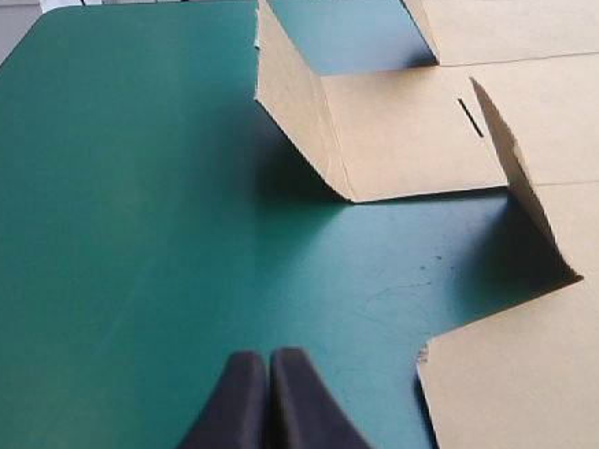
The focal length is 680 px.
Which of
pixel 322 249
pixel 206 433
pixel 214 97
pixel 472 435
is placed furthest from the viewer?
pixel 214 97

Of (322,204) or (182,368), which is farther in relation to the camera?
(322,204)

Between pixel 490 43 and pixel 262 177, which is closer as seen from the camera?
pixel 262 177

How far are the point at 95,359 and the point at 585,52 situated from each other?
47.0 centimetres

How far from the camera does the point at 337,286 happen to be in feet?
1.234

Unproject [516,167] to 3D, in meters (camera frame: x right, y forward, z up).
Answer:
(0.125, 0.402, 0.033)

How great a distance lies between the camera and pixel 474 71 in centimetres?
56.3

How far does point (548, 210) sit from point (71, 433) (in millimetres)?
300

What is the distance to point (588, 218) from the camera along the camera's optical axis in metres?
0.418

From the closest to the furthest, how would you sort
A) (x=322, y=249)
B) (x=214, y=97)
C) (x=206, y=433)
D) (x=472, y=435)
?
1. (x=206, y=433)
2. (x=472, y=435)
3. (x=322, y=249)
4. (x=214, y=97)

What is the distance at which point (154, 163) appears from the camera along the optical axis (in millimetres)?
473

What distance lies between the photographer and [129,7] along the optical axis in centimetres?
69.3

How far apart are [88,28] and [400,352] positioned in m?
0.482

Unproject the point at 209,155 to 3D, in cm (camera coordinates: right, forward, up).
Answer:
(-6.4, 47.9, 4.9)

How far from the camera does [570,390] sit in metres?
0.322

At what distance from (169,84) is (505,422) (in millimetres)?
385

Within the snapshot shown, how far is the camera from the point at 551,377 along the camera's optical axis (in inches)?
12.91

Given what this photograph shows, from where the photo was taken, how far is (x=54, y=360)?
338 millimetres

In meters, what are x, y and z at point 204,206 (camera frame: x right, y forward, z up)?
(-0.061, 0.435, 0.012)

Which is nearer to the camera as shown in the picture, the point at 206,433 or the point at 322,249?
the point at 206,433

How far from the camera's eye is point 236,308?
0.364 meters

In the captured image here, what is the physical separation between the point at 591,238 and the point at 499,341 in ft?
0.340
